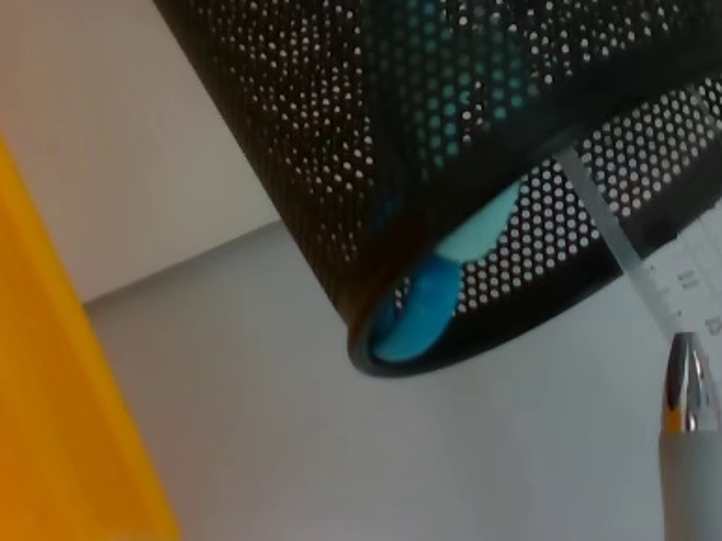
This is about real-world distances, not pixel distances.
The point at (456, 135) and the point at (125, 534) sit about 64 mm from each other.
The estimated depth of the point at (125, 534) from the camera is 139 mm.
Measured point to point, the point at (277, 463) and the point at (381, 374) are 170 mm apart.
